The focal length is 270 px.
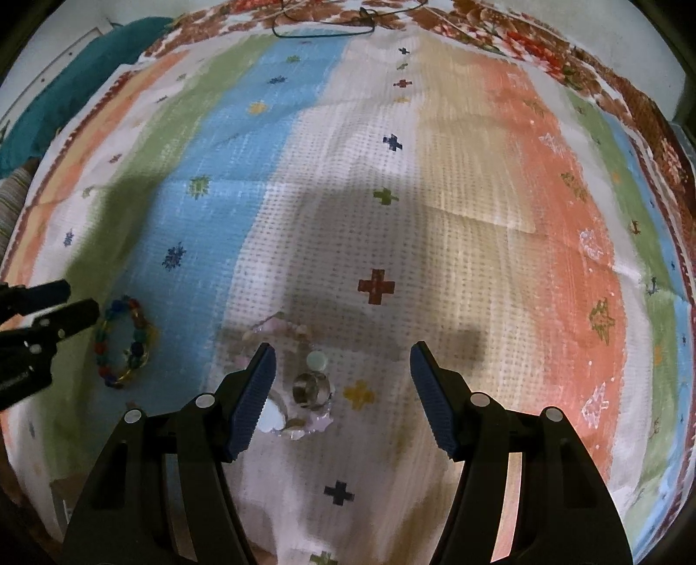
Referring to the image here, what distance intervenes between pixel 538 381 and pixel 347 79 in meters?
0.319

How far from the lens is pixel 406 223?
157 mm

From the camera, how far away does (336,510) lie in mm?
105

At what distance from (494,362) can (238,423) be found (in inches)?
5.21

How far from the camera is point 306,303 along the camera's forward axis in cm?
14.4

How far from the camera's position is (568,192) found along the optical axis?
0.581 feet

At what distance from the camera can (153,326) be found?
0.471ft

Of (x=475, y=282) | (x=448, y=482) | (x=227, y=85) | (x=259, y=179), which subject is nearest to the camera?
(x=448, y=482)

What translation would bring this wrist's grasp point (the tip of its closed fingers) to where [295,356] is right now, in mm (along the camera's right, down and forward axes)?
(-28, 1, 5)

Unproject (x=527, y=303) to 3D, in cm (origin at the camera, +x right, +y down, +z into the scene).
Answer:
(11.4, 1.2, 14.2)

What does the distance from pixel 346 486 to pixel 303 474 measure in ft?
0.076

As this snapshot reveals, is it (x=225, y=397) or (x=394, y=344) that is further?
(x=394, y=344)

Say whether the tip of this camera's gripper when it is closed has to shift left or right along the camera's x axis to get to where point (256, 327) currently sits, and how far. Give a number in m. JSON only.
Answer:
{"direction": "left", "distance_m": 0.051}

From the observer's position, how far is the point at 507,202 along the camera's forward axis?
16.7 cm

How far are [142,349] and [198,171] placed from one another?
14.6 cm

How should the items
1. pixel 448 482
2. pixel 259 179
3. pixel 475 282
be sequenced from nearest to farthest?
pixel 448 482
pixel 475 282
pixel 259 179

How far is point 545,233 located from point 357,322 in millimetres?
157

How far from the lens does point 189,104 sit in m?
0.227

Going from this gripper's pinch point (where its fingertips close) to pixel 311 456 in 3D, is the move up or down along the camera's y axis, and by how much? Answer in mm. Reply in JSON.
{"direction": "down", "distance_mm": 52}

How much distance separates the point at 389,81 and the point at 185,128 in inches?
8.82

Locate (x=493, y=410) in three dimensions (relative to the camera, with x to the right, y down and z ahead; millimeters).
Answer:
(44, 38, 66)

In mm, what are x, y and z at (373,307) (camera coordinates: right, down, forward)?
(14, 12, 143)

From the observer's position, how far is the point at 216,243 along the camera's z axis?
0.524 feet

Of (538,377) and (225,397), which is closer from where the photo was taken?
(225,397)

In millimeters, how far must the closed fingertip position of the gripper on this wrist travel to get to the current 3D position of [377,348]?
16

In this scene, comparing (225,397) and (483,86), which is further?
(483,86)

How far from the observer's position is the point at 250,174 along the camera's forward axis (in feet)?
0.582
